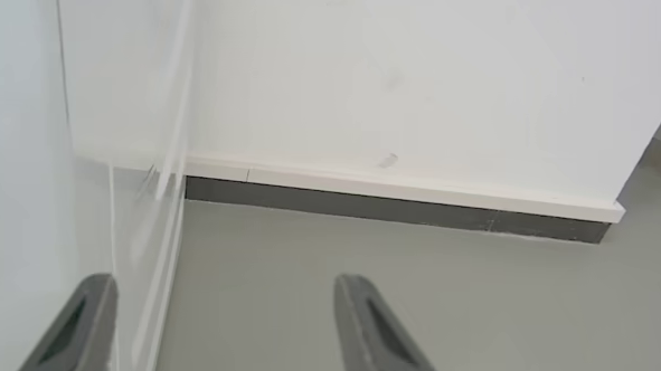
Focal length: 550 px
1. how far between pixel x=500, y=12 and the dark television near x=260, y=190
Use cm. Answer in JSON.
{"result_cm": null}
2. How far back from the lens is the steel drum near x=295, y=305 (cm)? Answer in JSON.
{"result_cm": null}
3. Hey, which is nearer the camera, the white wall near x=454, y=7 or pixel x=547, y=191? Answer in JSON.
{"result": "white wall near x=454, y=7"}
